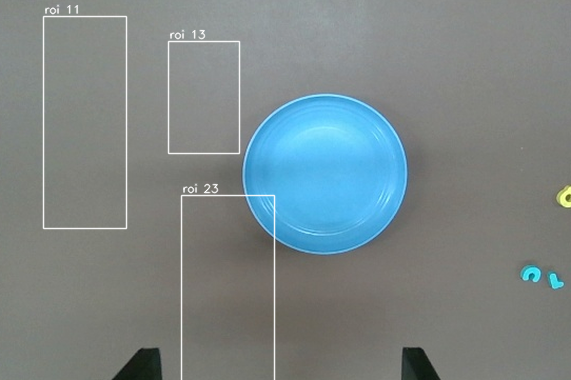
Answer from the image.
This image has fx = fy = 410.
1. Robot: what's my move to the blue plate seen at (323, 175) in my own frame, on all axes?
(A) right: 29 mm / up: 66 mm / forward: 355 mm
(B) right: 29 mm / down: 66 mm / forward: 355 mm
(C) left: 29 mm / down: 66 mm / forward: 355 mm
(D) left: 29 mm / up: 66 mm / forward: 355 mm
(A) right: 29 mm / up: 66 mm / forward: 355 mm
